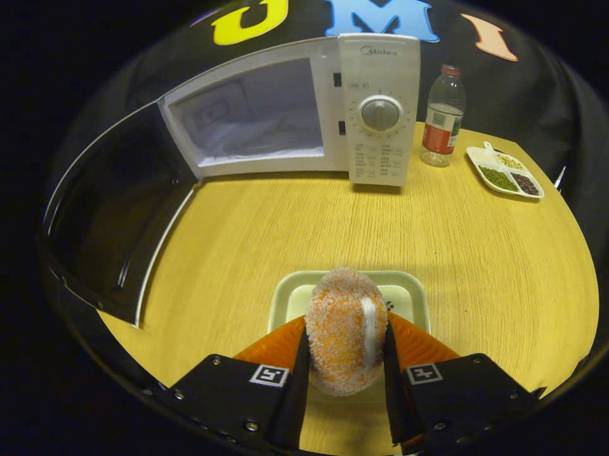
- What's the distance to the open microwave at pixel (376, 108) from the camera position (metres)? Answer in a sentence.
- In camera coordinates, the open microwave at pixel (376, 108) has a depth of 0.168 metres.
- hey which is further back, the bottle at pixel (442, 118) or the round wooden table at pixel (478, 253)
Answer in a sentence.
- Between the bottle at pixel (442, 118) and the round wooden table at pixel (478, 253), the one lying at greater depth is the bottle.
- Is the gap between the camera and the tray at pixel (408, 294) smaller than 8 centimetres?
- No
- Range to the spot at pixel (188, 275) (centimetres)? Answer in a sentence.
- Looking through the camera, the spot at pixel (188, 275) is about 26.3 centimetres away.
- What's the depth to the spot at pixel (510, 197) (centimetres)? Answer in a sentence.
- In camera coordinates, the spot at pixel (510, 197) has a depth of 20.6 centimetres.
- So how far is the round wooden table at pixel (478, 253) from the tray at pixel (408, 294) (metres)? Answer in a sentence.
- In the real scene, the round wooden table at pixel (478, 253) and the tray at pixel (408, 294) are separated by 0.112 metres, point to point.
